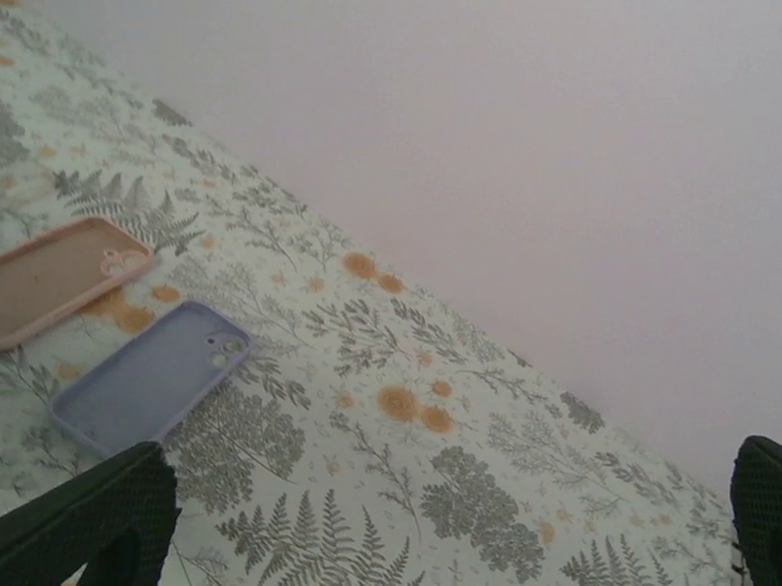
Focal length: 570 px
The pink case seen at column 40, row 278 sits 0.458 m from the camera.
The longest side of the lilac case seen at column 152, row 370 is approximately 0.152 m.
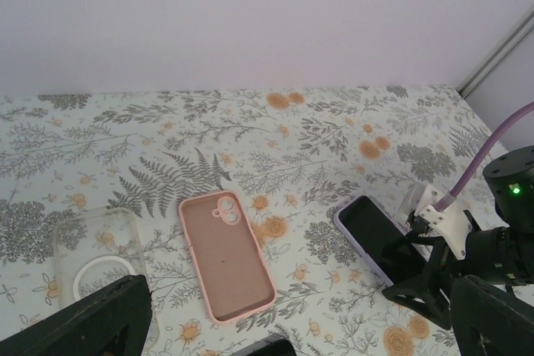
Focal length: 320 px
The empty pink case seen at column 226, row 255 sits 0.371 m from the camera.
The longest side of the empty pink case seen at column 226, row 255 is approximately 0.152 m.
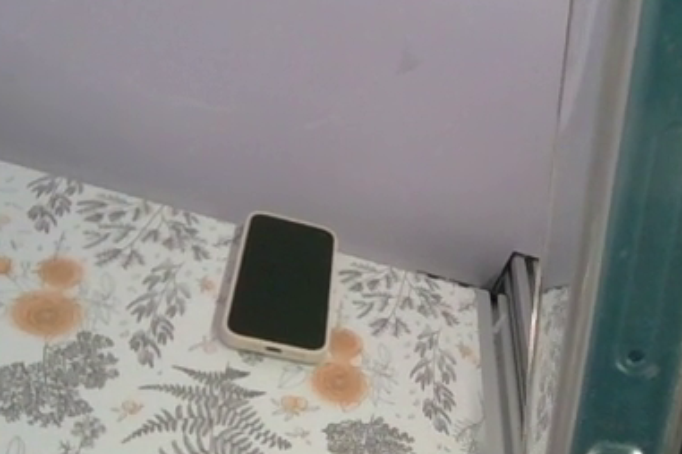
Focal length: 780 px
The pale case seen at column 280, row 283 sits 0.582 m from the camera.
